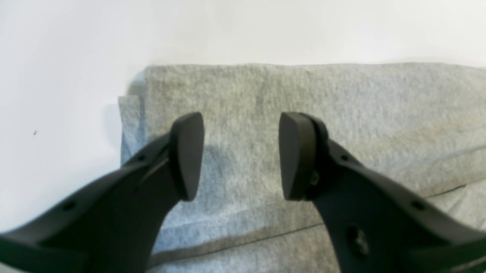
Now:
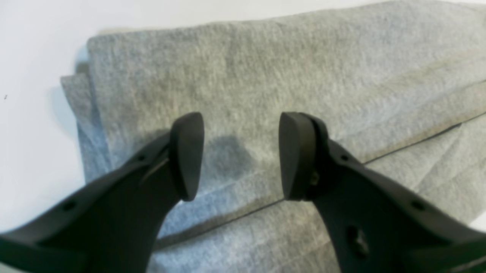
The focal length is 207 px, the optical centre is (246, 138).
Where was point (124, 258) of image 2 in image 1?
on the gripper
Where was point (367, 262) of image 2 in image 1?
on the gripper
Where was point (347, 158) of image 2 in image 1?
on the gripper
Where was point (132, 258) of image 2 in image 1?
on the gripper
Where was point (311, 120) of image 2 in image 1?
on the gripper
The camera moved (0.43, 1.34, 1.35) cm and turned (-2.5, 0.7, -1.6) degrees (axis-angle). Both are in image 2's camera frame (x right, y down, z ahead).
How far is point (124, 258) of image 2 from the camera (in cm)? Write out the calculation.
In image 1: it moves with the camera, so can't triangulate
Depth ≈ 6.5 cm
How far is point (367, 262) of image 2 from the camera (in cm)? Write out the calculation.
In image 1: it moves with the camera, so can't triangulate
Depth ≈ 6.5 cm
